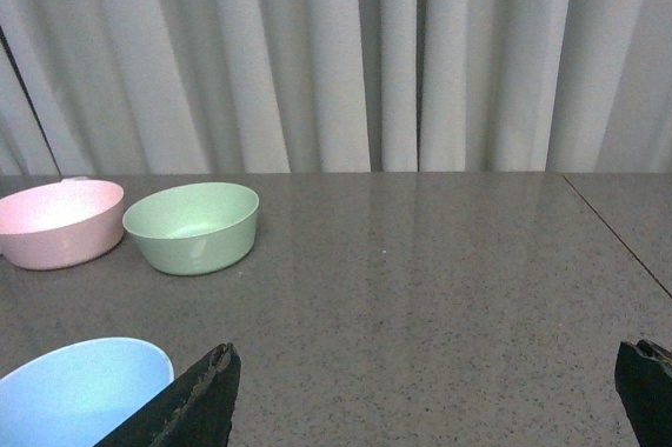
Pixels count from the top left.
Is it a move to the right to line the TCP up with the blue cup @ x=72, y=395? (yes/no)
no

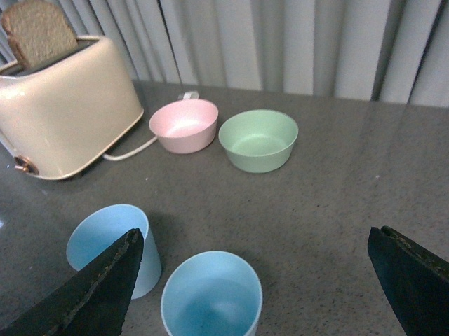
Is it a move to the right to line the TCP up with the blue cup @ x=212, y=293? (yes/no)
no

